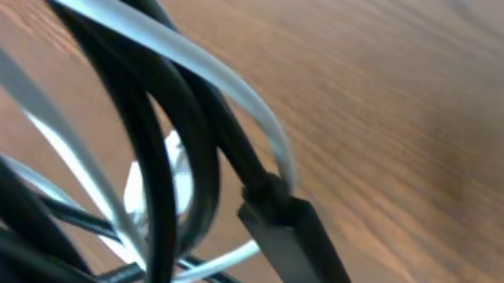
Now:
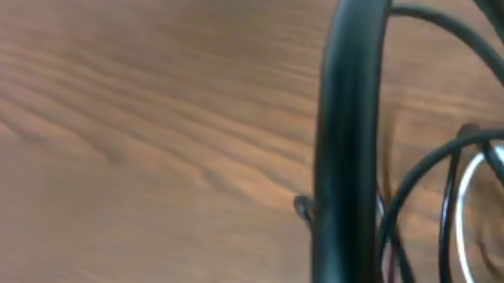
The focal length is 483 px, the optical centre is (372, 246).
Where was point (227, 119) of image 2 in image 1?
[349, 170]
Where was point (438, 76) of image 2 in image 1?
out of view
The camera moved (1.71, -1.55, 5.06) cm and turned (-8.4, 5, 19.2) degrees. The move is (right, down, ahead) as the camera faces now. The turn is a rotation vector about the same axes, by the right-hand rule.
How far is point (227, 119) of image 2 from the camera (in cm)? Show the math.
In image 1: (349, 170)
Lens distortion: small
With the camera's turn undone = (349, 170) rotated by (8.4, -5, -19.2) degrees = (269, 115)
Parallax in x = 269 − 227 = 42 px
Pixels from centre = 269 − 372 = -103 px
Depth = (focal length × move right − pixels from centre × move ahead) ÷ parallax = (483 × 1.71 − (-103) × 5.06) ÷ 42 = (825.93 − (-521.18)) ÷ 42 = 1347.11 ÷ 42 = 32.1 cm
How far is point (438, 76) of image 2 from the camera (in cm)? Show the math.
In image 1: out of view, so can't triangulate
Estimated depth ≈ 28.4 cm
